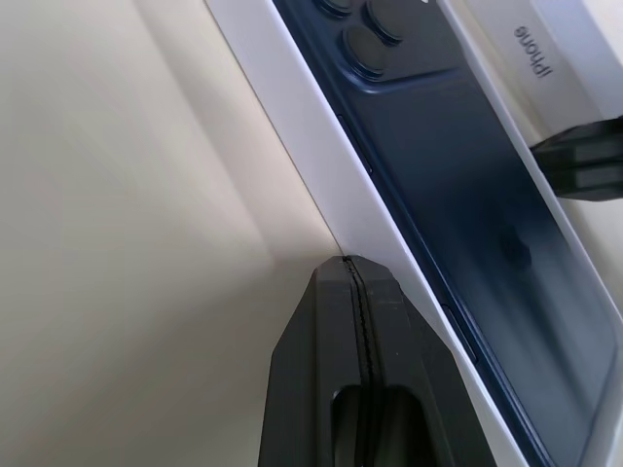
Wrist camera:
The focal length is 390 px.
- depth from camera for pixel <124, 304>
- 0.077 m
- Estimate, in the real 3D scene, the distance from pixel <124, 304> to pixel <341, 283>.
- 0.044 m
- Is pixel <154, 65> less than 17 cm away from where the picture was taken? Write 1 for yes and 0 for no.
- 1
